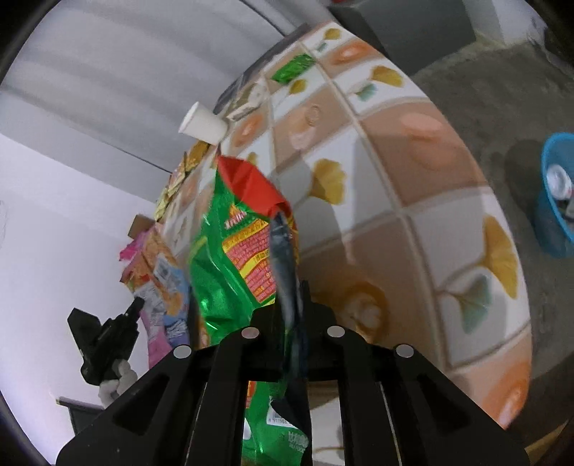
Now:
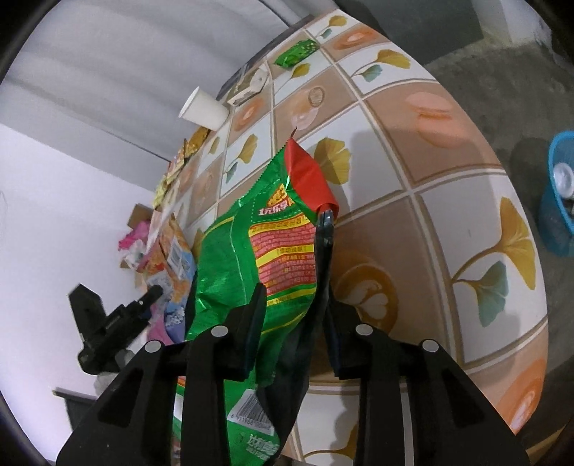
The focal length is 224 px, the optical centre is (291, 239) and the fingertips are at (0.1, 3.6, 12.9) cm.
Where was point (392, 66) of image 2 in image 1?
[386, 84]
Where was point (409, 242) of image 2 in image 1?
[399, 259]
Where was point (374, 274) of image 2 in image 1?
[367, 288]
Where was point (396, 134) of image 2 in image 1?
[389, 156]
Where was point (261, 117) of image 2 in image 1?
[261, 134]
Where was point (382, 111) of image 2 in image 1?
[375, 132]
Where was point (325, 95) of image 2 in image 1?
[322, 114]
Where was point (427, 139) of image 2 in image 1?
[417, 161]
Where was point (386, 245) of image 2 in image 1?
[378, 262]
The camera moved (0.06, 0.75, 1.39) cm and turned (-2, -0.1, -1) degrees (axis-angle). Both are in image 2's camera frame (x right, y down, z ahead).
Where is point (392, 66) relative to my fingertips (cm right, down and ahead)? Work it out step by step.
Same point in image 1: (386, 84)
Lens distortion: too large to triangulate
Depth ≈ 15.1 cm
Right of the camera ≈ 9.8 cm
Down from the camera ≈ -16.8 cm
From the fingertips = (right, down, depth) − fingertips = (9.8, -16.8, 15.1) − (0.1, 3.6, 12.9) = (9.7, -20.4, 2.2) cm
Between the fingers? no
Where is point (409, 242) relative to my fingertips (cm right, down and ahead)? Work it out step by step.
Same point in image 1: (399, 259)
Lens distortion: too large to triangulate
Depth ≈ 11.1 cm
Right of the camera ≈ 6.5 cm
Down from the camera ≈ 0.2 cm
From the fingertips = (right, down, depth) − fingertips = (6.5, 0.2, 11.1) − (0.1, 3.6, 12.9) = (6.4, -3.4, -1.8) cm
Between the fingers? no
